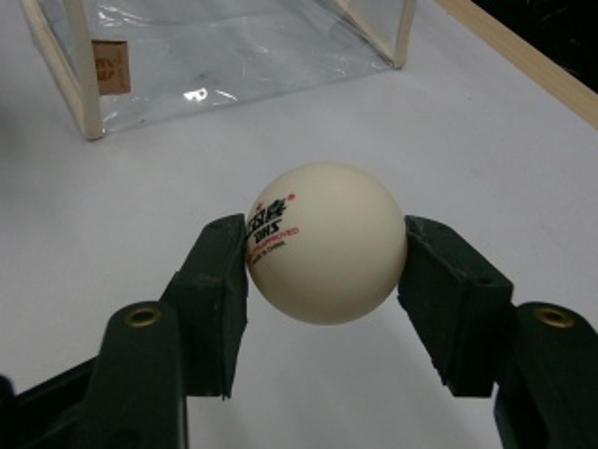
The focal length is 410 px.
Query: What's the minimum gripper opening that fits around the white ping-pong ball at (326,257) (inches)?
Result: 1.2 inches
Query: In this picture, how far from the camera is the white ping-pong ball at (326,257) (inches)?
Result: 2.8 inches
